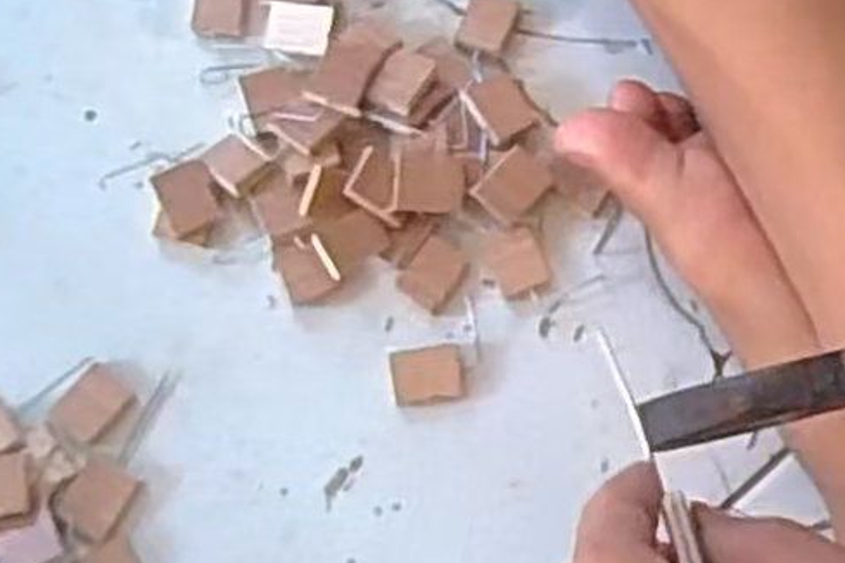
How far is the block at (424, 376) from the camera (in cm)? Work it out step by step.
Endpoints: (389, 375), (469, 375)
Actual size: about 2.8 cm
Apparent size = 469 - 389 = 80 px
Focal length: about 1300 px
Distance = focal length * actual size / apparent size = 1300 * 2.8 / 80 = 45.5 cm
